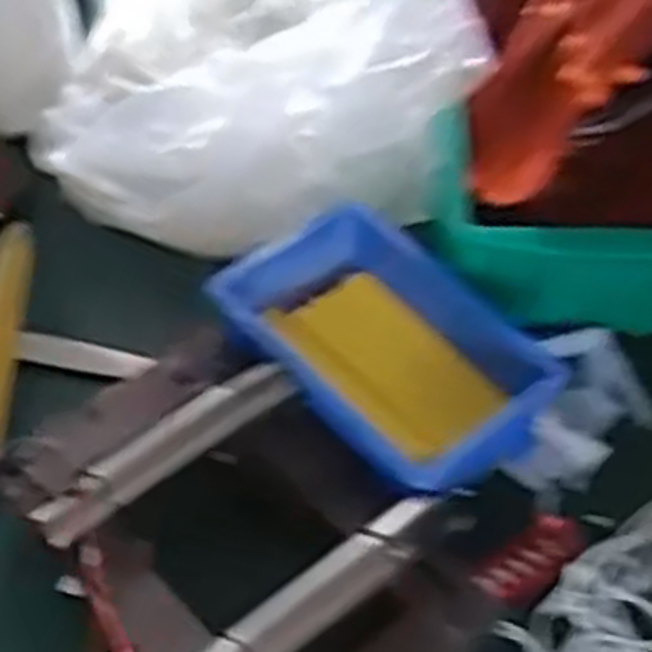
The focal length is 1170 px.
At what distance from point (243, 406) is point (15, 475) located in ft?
0.350

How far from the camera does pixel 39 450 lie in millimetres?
518

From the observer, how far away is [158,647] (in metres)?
0.451

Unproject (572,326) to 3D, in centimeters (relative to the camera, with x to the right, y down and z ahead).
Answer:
(12.3, 0.2, 61.9)

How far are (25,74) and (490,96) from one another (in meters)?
0.252

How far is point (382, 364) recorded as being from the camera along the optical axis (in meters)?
0.574

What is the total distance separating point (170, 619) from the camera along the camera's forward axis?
1.526 ft

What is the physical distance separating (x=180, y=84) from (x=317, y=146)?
75 millimetres

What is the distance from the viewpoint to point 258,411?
531 mm

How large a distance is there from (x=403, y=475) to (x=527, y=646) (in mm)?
93

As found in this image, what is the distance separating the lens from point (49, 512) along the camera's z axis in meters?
0.477

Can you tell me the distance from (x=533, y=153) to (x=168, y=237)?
191mm

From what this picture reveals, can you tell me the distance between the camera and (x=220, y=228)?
0.626 m

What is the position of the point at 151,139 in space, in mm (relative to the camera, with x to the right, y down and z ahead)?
(-87, -92, 590)

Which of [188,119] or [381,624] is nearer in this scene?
[381,624]

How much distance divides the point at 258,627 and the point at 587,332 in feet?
0.838

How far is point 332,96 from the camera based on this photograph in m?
0.547

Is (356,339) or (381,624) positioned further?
(356,339)

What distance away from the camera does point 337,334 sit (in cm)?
58.3

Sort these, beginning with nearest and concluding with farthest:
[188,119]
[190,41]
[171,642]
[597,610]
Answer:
[171,642]
[597,610]
[188,119]
[190,41]

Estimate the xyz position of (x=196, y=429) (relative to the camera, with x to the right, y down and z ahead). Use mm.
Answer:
(-57, 46, 511)

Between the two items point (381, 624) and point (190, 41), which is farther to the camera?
point (190, 41)

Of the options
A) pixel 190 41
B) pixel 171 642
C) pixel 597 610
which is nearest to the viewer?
pixel 171 642
